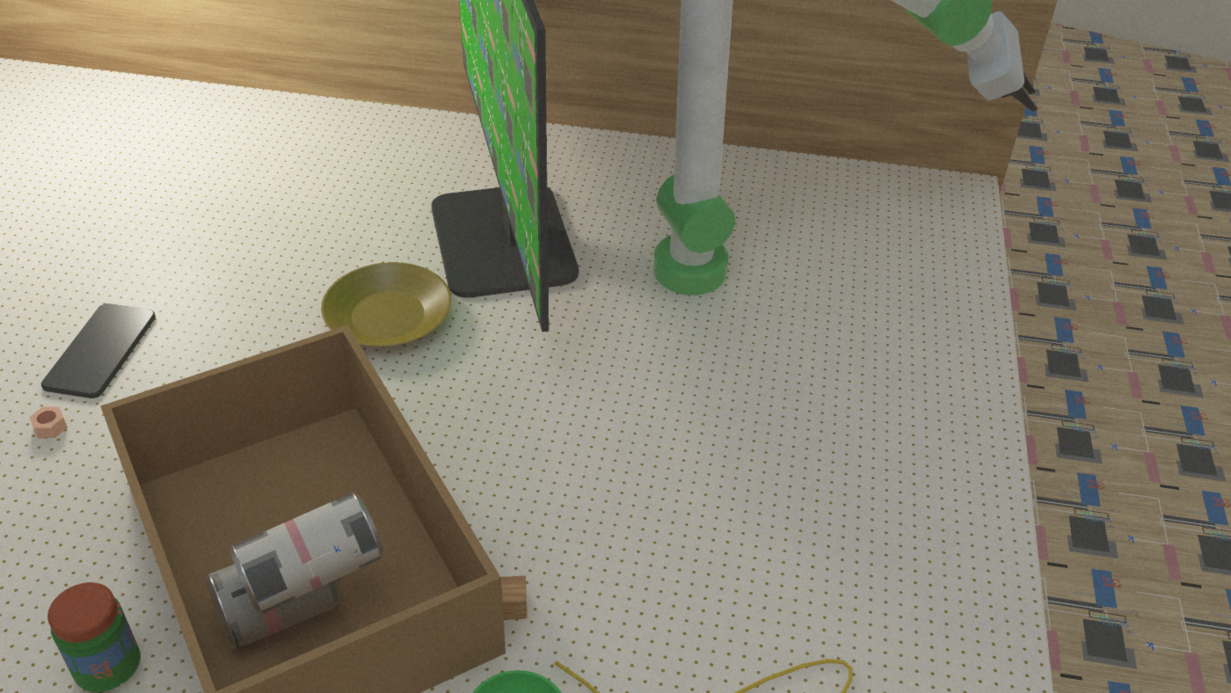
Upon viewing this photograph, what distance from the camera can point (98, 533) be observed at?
1238 mm

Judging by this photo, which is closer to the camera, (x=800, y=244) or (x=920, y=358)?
(x=920, y=358)

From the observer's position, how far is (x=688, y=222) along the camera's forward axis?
1460mm

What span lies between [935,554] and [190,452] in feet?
2.609

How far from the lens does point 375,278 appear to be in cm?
152.8

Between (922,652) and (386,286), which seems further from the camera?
(386,286)

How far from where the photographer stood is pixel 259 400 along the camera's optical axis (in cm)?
129.6

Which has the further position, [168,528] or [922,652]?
[168,528]

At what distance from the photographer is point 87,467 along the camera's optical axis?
1.303m

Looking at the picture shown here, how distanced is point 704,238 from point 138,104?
937 mm

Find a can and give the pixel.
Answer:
(307, 552)

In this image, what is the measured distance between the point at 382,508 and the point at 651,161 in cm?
72.6

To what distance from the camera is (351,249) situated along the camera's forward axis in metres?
1.592

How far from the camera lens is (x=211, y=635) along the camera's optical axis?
45.26 inches

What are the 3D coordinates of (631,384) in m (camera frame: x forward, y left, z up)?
(1.420, -0.019, -0.045)

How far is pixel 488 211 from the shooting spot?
164.5 cm

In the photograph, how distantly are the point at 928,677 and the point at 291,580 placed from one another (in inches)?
23.48

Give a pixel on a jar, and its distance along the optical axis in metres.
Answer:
(93, 637), 1.052 metres

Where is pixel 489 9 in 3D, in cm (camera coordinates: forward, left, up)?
(138.3, 14.5, 38.7)
